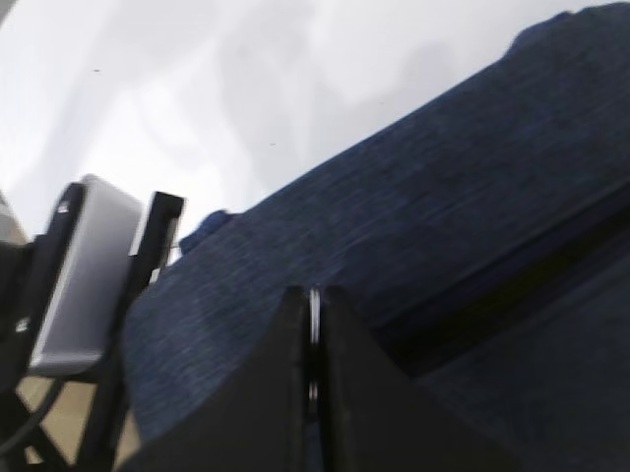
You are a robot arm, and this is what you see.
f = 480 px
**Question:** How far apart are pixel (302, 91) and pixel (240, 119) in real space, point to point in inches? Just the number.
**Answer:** 2.5

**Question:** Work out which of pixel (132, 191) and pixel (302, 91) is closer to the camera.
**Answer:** pixel (302, 91)

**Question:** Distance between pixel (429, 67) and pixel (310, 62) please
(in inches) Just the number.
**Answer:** 3.9

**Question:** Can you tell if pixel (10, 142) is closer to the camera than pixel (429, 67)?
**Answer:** no

